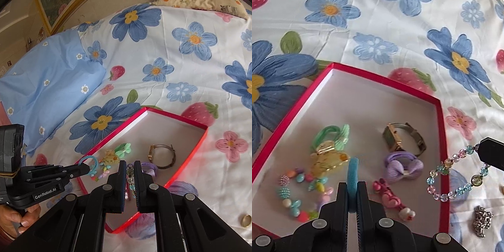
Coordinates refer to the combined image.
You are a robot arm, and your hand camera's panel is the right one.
From where this photo was taken, how far away is pixel 412,168?
8.6 in
In this picture, how far from the camera is the red box near 443,145?
10.1 in
distance pixel 327,232 and pixel 287,225
4.3 in
From the camera, how far is pixel 259,72?
10.1 in
